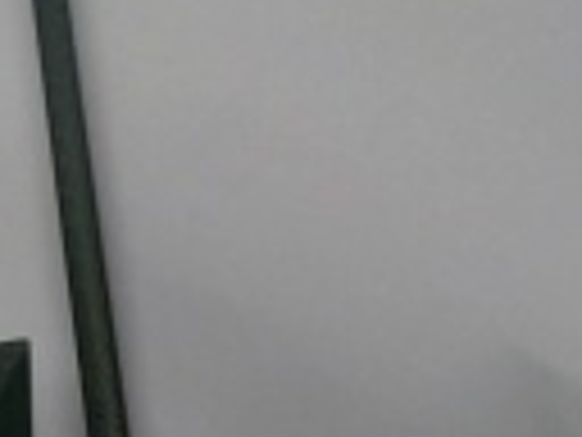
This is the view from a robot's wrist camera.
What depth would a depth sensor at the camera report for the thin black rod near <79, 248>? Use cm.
13.3 cm
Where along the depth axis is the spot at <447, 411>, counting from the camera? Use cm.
12.5 cm
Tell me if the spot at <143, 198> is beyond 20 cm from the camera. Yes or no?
no
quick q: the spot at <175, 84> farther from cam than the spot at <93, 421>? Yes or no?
yes
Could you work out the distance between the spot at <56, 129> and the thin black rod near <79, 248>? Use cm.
2.1 cm
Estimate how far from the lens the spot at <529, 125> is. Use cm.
15.1 cm
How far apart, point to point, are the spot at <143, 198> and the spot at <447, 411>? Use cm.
5.1 cm
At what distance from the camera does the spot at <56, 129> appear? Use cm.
14.3 cm
